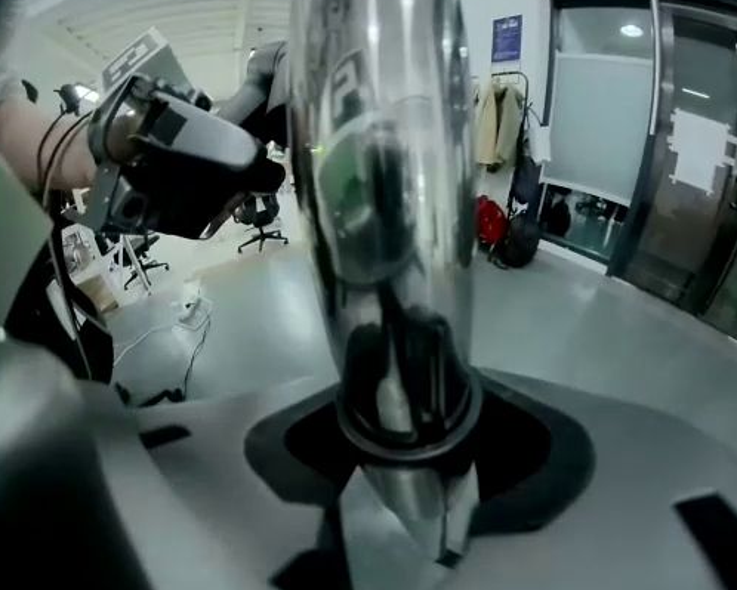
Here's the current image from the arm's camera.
Question: How far into the scene is the spot at (532, 133), counting from the camera?
a. 1067 mm
b. 2127 mm
Answer: a.

Question: Can you estimate how far the spot at (532, 133) is from the spot at (529, 243)?
a. 2434 mm
b. 863 mm
c. 1449 mm
d. 4087 mm
Answer: b.

Question: Next: the spot at (529, 243) or the spot at (287, 363), which is closer to the camera?
a. the spot at (287, 363)
b. the spot at (529, 243)
Answer: a.

Question: What is the depth value of the spot at (503, 90)?
a. 1026 mm
b. 1638 mm
Answer: a.

Question: Looking at this photo, what's the depth of the spot at (239, 284)?
a. 3515 mm
b. 1748 mm
Answer: b.

